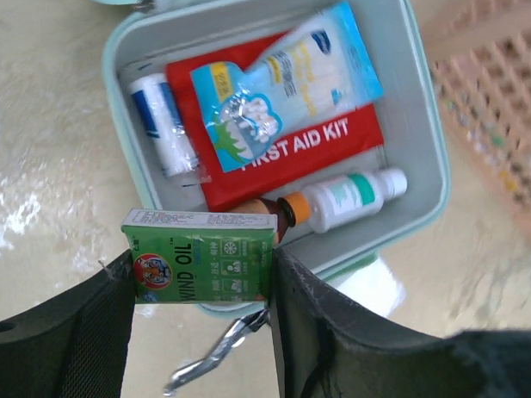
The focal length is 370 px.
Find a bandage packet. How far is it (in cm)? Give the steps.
Pixel: (309, 81)
Edge pixels: (268, 48), (304, 127)
Size in pixels = √((304 - 268)² + (127 - 48)²) = 87 px
Actual size ≈ 7.6 cm
Distance from the camera = focal length · actual size / size in pixels = 370 · 7.6 / 87 = 32.3 cm
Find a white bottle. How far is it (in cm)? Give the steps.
Pixel: (347, 197)
Edge pixels: (349, 175), (362, 216)
Size in pixels = √((362 - 349)² + (216 - 175)²) = 43 px
Actual size ≈ 3.9 cm
Distance from the camera = focal length · actual size / size in pixels = 370 · 3.9 / 43 = 33.6 cm
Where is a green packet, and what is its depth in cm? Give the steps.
Pixel: (202, 251)
Edge pixels: (132, 256), (271, 256)
Size in pixels = 271 - 132 = 139 px
Actual size ≈ 5.0 cm
Distance from the camera = focal length · actual size / size in pixels = 370 · 5.0 / 139 = 13.3 cm
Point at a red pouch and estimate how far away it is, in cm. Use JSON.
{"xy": [335, 139], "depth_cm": 35.3}
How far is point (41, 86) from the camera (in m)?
0.304
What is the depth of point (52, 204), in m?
0.311
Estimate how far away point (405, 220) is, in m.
0.325
